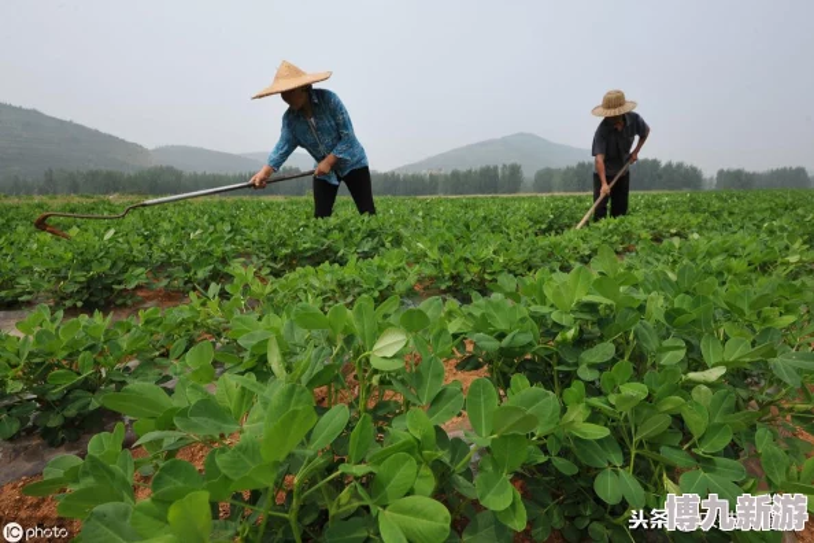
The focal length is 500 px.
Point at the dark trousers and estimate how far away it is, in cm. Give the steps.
Pixel: (354, 187)
Endpoints: (314, 200), (372, 187)
Size in pixels = √((372 − 314)² + (200 − 187)²) = 59 px
Real size ≈ 34.7 cm
Depth = focal length × real size / size in pixels = 500 × 34.7 / 59 = 294.1 cm
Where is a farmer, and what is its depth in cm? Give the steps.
Pixel: (318, 139)
Endpoints: (280, 65), (361, 213)
Size in pixels = √((361 − 280)² + (213 − 65)²) = 169 px
Real size ≈ 92.7 cm
Depth = focal length × real size / size in pixels = 500 × 92.7 / 169 = 274.3 cm
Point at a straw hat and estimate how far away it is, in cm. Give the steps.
Pixel: (291, 80)
Endpoints: (252, 96), (330, 71)
Size in pixels = √((330 − 252)² + (96 − 71)²) = 82 px
Real size ≈ 43.6 cm
Depth = focal length × real size / size in pixels = 500 × 43.6 / 82 = 265.9 cm
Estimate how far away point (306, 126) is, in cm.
277.4
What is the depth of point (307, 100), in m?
2.69
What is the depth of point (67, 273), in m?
1.85
